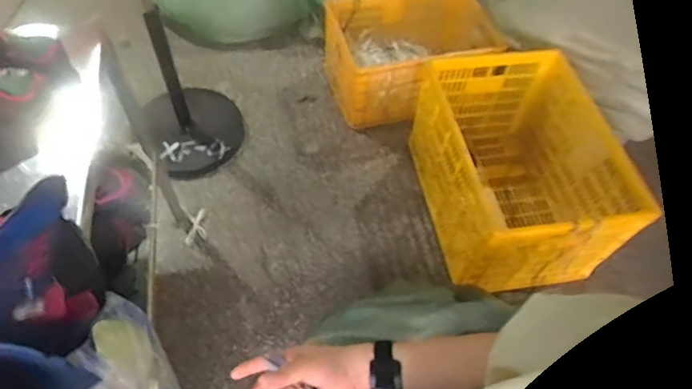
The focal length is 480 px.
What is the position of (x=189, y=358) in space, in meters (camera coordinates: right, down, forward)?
(-0.451, 0.474, 1.396)

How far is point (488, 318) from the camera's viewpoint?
43.11 inches

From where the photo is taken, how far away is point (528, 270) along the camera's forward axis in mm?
1474

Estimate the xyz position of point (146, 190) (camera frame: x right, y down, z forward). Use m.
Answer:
(-0.517, -0.011, 1.252)

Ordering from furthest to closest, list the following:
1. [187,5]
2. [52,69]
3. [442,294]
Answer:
[187,5]
[442,294]
[52,69]

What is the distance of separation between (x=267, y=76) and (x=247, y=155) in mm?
489

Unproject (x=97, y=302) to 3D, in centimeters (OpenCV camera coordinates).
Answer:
(-34.1, 14.8, 66.4)

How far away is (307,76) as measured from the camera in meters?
2.15

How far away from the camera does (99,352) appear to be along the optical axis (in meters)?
0.84

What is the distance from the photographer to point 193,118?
1.84 metres

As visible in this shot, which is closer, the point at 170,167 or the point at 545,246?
the point at 545,246

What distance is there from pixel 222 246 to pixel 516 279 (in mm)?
958

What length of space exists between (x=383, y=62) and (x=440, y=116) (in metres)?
0.57

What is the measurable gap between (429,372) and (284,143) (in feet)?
4.87

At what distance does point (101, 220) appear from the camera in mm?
1046

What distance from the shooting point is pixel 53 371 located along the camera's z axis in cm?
53.5

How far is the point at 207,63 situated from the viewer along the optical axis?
2.08m

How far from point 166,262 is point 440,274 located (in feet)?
2.98

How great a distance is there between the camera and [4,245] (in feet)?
1.90

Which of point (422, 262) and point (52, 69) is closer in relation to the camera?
point (52, 69)

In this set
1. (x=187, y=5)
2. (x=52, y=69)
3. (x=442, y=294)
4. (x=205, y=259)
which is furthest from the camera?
(x=187, y=5)

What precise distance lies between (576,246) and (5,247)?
131.2 centimetres

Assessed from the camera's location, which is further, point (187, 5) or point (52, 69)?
point (187, 5)
